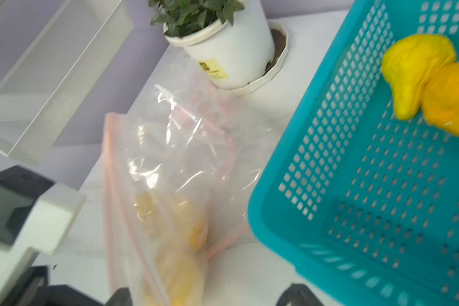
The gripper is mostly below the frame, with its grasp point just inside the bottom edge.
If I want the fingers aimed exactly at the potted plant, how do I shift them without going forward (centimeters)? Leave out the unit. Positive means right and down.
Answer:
-0.2, -9.2
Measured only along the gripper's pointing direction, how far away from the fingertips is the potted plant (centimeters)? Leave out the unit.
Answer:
31.9
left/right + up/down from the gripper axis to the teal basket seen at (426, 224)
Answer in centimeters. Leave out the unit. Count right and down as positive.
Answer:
21.3, 8.2
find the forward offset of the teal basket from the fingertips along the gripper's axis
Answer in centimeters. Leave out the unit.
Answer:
13.5
